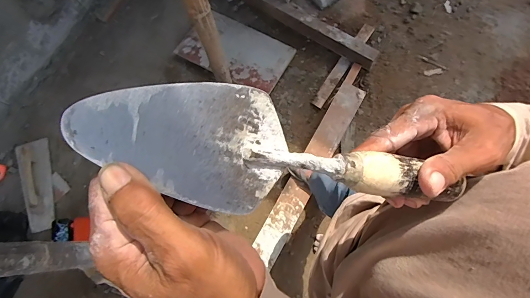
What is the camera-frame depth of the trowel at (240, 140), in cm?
22.2
